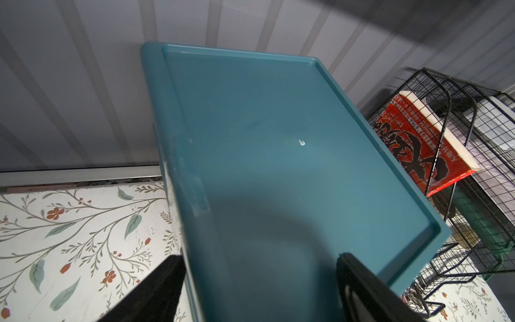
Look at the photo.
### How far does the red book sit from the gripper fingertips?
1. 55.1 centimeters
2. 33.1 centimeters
2. 33.1 centimeters

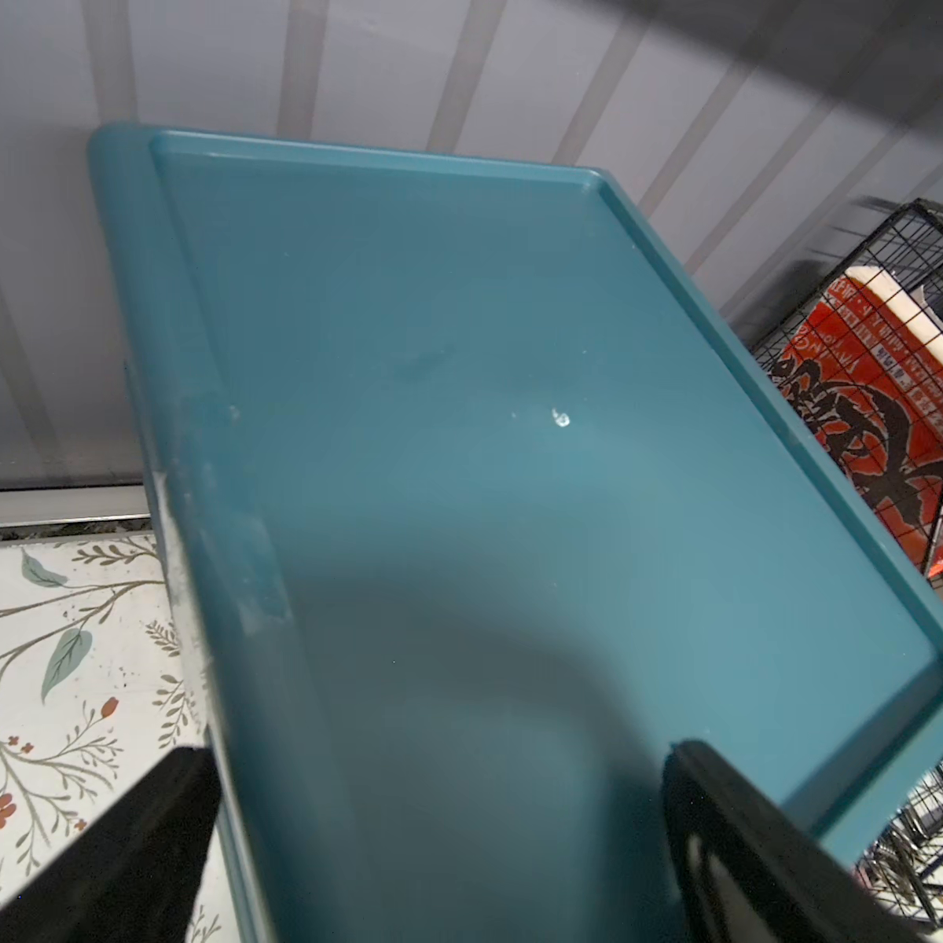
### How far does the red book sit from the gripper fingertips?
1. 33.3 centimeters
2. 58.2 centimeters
1. 33.3 centimeters

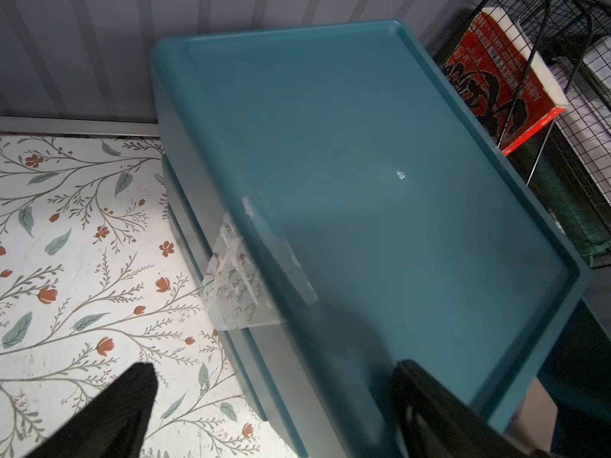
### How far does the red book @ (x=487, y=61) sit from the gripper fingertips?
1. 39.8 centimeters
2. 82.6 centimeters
1. 39.8 centimeters

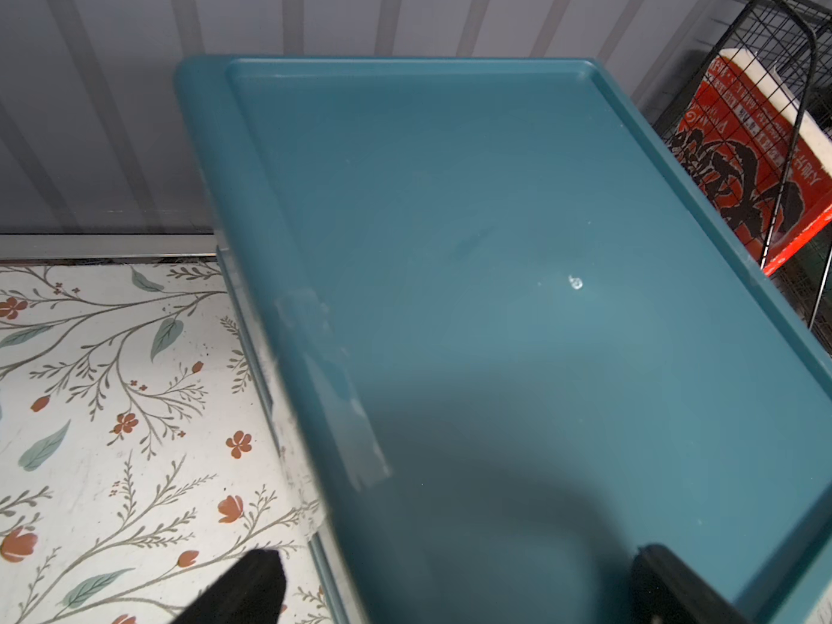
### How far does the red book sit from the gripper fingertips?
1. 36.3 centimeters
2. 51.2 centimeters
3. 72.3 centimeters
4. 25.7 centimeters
1. 36.3 centimeters

